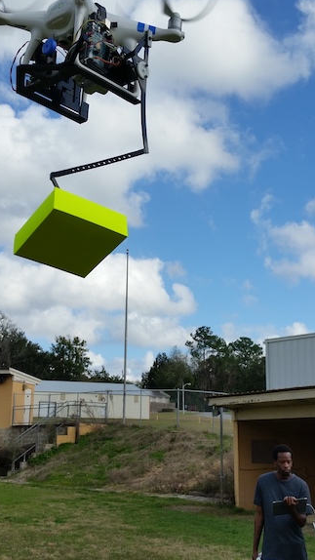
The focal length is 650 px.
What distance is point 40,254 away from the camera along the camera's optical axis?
605 centimetres

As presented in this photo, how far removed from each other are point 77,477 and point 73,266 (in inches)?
641

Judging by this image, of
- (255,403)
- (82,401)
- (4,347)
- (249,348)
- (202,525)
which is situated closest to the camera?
(202,525)

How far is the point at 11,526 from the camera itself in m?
11.8

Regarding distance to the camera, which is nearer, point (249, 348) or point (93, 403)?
point (93, 403)

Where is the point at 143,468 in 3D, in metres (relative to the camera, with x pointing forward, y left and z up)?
(20.70, 0.43, -5.96)

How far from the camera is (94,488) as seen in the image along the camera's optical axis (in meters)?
19.8

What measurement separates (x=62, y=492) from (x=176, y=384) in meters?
42.3

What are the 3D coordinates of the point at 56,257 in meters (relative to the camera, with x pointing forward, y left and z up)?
(6.13, 0.95, 0.22)

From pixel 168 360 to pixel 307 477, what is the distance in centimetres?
4990

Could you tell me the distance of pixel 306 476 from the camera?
17.0 m

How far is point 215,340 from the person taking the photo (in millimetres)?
79410

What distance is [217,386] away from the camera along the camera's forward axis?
63.7 metres

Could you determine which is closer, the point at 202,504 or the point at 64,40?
the point at 64,40

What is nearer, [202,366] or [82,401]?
[82,401]

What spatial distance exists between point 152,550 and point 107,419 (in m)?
18.2

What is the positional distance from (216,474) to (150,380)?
4707 centimetres

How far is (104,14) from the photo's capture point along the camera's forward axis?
228 inches

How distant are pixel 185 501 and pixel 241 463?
6.15ft

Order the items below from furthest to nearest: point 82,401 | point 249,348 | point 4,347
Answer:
point 249,348 > point 4,347 > point 82,401

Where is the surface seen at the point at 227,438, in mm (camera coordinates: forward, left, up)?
(23623, -2547, -5735)

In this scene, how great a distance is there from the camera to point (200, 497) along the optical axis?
17428 millimetres

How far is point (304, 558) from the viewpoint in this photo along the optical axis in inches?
184
